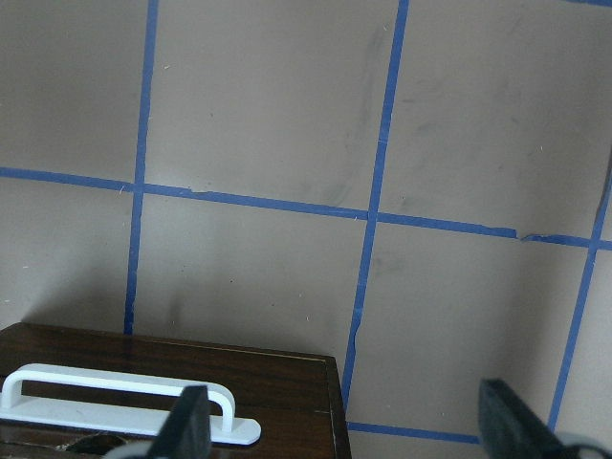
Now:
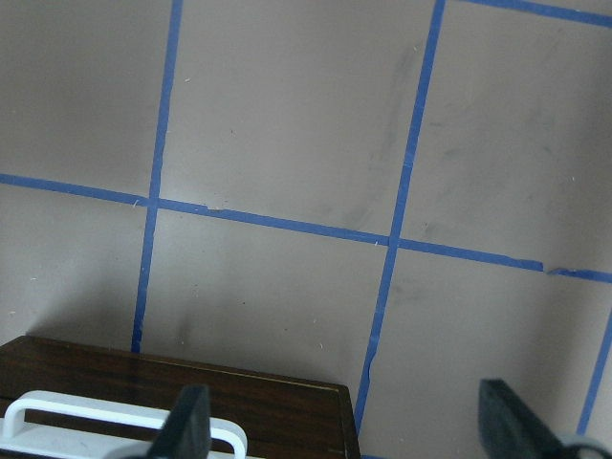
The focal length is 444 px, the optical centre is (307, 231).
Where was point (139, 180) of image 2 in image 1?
[123, 167]
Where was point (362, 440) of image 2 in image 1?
[350, 407]
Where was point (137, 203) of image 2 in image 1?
[123, 189]
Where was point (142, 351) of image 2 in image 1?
[135, 332]
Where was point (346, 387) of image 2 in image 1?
[333, 358]
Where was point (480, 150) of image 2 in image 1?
[451, 124]
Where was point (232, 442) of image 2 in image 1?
[221, 403]
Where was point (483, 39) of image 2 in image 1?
[449, 17]
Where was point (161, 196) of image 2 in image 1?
[146, 181]
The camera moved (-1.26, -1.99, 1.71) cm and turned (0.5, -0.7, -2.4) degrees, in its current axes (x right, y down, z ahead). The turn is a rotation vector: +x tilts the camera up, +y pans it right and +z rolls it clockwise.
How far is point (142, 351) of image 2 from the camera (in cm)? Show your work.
Same point in image 1: (135, 332)
Lens distortion: small
Without the rotation = (135, 332) rotated by (-0.5, 0.7, 2.4) degrees = (137, 328)
Parallax in y = 328 - 351 = -23 px
Pixels from centre = 328 - 231 = 97 px
Depth = (focal length * move down - pixels from centre * move ahead) / parallax = (444 * (-1.99) - 97 * 1.71) / (-23) = (-883.56 - 165.87) / (-23) = -1049.43 / (-23) = 45.6 cm
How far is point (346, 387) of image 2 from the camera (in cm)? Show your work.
Same point in image 1: (333, 358)
Lens distortion: small
Without the rotation = (333, 358) rotated by (-0.5, 0.7, 2.4) degrees = (333, 363)
Parallax in y = 363 - 387 = -24 px
Pixels from centre = 363 - 231 = 132 px
Depth = (focal length * move down - pixels from centre * move ahead) / parallax = (444 * (-1.99) - 132 * 1.71) / (-24) = (-883.56 - 225.72) / (-24) = -1109.28 / (-24) = 46.2 cm
